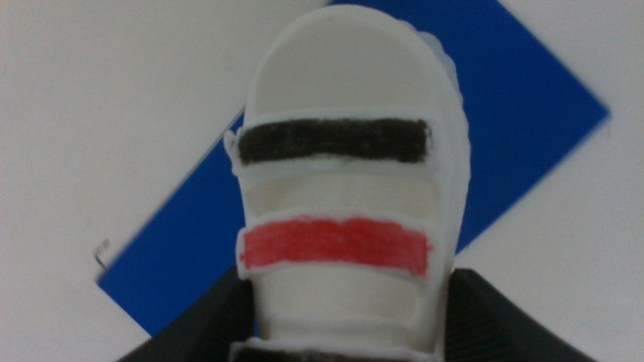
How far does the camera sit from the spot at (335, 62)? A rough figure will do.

13 cm

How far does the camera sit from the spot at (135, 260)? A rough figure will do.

20 cm

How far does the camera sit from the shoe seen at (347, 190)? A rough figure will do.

11 cm

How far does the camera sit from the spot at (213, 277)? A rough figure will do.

20 cm

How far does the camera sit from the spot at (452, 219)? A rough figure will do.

16 cm

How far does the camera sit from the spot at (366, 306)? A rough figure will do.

11 cm

